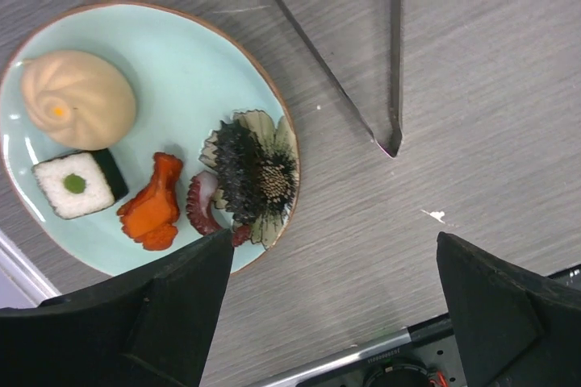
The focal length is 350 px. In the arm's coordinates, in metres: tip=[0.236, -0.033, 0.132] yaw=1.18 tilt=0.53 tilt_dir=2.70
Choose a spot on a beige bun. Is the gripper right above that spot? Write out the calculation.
Beige bun: pixel (79, 98)
Where the gripper would land: (331, 165)
Gap right in the picture: about -0.144 m
Gap up in the picture: about 0.053 m
Picture right, in the arm's axes = (cos(yaw), sin(yaw)) = (cos(1.18), sin(1.18)) = (0.381, 0.925)
Picture up, in the arm's axes = (-sin(yaw), cos(yaw)) = (-0.925, 0.381)
Move = gap right * picture right + gap up * picture up = -0.144 * (0.381, 0.925) + 0.053 * (-0.925, 0.381) = (-0.104, -0.113) m
New position = tip + move = (0.236, -0.033) + (-0.104, -0.113) = (0.132, -0.146) m
Length of the move = sqrt((-0.104)^2 + (-0.113)^2) = 0.154 m
Lined up (within 0.02 m)? 0.154 >= 0.02, so no
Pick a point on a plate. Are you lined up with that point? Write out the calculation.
Plate: pixel (195, 76)
Where the gripper would land: (331, 165)
Gap right in the picture: about -0.089 m
Gap up in the picture: about 0.064 m
Picture right, in the arm's axes = (cos(yaw), sin(yaw)) = (cos(1.18), sin(1.18)) = (0.381, 0.925)
Picture up, in the arm's axes = (-sin(yaw), cos(yaw)) = (-0.925, 0.381)
Move = gap right * picture right + gap up * picture up = -0.089 * (0.381, 0.925) + 0.064 * (-0.925, 0.381) = (-0.093, -0.058) m
New position = tip + move = (0.236, -0.033) + (-0.093, -0.058) = (0.143, -0.091) m
Length of the move = sqrt((-0.093)^2 + (-0.058)^2) = 0.110 m
Lined up (within 0.02 m)? 0.110 >= 0.02, so no
